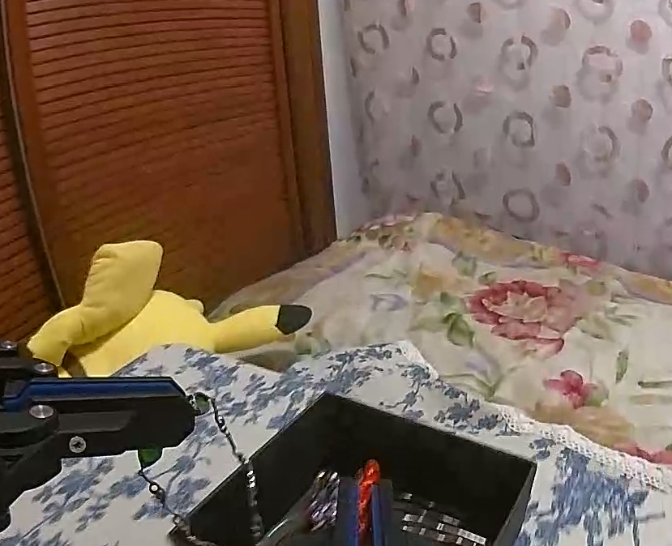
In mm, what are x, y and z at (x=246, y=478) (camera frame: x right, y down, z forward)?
(-46, 101, 233)

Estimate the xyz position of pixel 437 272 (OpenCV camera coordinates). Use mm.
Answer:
(247, -4, 1215)

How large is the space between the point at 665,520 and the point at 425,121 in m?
2.054

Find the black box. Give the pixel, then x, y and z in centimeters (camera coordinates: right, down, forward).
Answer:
(441,458), at (5.5, 9.5, 24.1)

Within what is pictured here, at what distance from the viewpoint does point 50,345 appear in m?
0.579

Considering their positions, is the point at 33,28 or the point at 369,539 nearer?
the point at 369,539

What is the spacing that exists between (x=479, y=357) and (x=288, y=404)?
1.947 ft

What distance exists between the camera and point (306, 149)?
148.8 cm

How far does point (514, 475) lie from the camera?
21.6 cm

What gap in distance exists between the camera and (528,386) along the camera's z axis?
776mm

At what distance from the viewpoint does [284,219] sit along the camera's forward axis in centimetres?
137.7

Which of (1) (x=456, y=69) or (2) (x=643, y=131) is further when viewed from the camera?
(1) (x=456, y=69)

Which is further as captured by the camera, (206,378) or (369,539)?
(206,378)

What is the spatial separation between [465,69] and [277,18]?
994 mm

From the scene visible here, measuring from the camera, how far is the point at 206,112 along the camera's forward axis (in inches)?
42.84

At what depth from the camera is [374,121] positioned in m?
2.234

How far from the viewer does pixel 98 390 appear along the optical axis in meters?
0.138

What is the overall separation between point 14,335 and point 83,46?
55.3 centimetres

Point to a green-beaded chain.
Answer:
(251,486)
